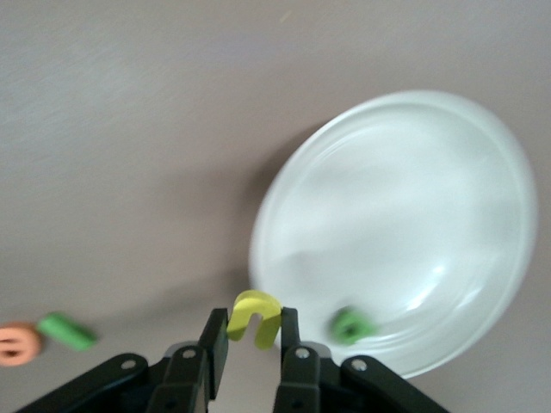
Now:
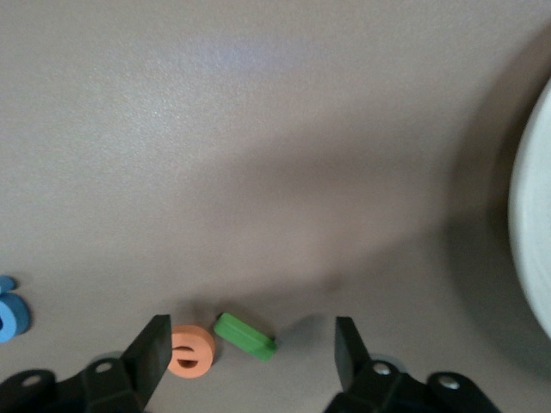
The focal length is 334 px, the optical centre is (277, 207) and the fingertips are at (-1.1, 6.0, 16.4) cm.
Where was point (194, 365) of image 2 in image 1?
[16, 355]
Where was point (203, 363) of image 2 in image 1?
[25, 353]
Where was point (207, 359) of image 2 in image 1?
[30, 350]
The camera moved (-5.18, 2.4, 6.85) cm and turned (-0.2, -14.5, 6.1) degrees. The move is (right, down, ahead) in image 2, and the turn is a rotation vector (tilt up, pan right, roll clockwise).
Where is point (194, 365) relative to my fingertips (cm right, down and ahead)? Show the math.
Match in image 1: (16, 355)
Lens distortion: small
Corrected for the turn = (16, 355) rotated by (0.2, 14.5, -6.1) degrees = (146, 353)
Parallax in x = 146 - 194 = -48 px
Pixels from centre = 146 - 277 = -131 px
Depth = (focal length * move right - pixels from centre * move ahead) / parallax = (334 * (-5.18) - (-131) * 6.85) / (-48) = (-1730.12 - (-897.35)) / (-48) = -832.77 / (-48) = 17.3 cm
Right of the camera = (x - centre x) * depth / focal length = (194 - 277) * 17.3 / 334 = -4.3 cm
Down from the camera = (y - centre y) * depth / focal length = (365 - 207) * 17.3 / 334 = 8.2 cm
Offset = (right, down, depth) - fingertips = (-4.3, 8.2, 17.3) - (-1.1, 6.0, 16.4) = (-3.2, 2.2, 0.9) cm
Between the fingers? no
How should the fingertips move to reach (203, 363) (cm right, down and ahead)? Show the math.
Match in image 1: (25, 353)
Lens distortion: small
Corrected for the turn = (25, 353) rotated by (0.2, 14.5, -6.1) degrees = (152, 351)
Parallax in x = 152 - 203 = -51 px
Pixels from centre = 152 - 277 = -125 px
Depth = (focal length * move right - pixels from centre * move ahead) / parallax = (334 * (-5.18) - (-125) * 6.85) / (-51) = (-1730.12 - (-856.25)) / (-51) = -873.87 / (-51) = 17.1 cm
Right of the camera = (x - centre x) * depth / focal length = (203 - 277) * 17.1 / 334 = -3.8 cm
Down from the camera = (y - centre y) * depth / focal length = (363 - 207) * 17.1 / 334 = 8.0 cm
Offset = (right, down, depth) - fingertips = (-3.8, 8.0, 17.1) - (-1.1, 6.0, 16.4) = (-2.7, 2.0, 0.7) cm
Between the fingers? no
